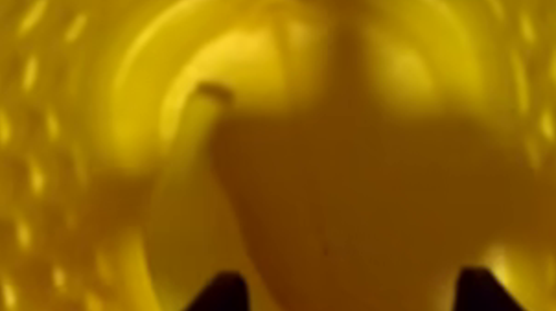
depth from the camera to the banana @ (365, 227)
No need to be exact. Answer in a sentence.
The banana @ (365, 227) sits 0.23 m from the camera.

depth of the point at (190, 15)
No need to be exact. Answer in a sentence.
The point at (190, 15) sits 0.23 m from the camera.

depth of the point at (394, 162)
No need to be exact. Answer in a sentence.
The point at (394, 162) sits 0.23 m from the camera.

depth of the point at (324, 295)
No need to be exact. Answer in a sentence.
The point at (324, 295) sits 0.23 m from the camera.

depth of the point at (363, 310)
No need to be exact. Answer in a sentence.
The point at (363, 310) sits 0.23 m from the camera.

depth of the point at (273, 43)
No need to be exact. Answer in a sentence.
The point at (273, 43) sits 0.23 m from the camera.

